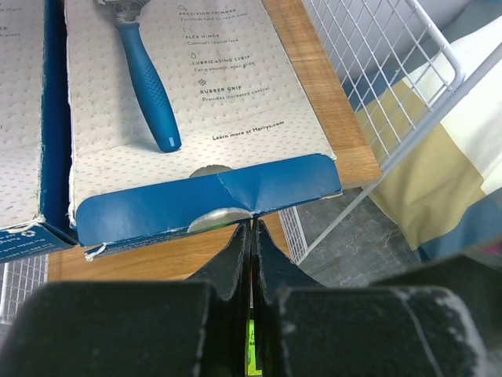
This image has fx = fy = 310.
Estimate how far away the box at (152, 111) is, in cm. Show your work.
True span ~ 11.2 cm
Edges: (73, 131), (296, 76)
Span in the image = sqrt((296 - 73)**2 + (131 - 76)**2) = 230 px
Depth = focal length * true span / span in the image = 310 * 11.2 / 230 = 15.1 cm
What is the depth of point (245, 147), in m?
0.14
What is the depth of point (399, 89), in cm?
39.6
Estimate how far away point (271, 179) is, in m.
0.13
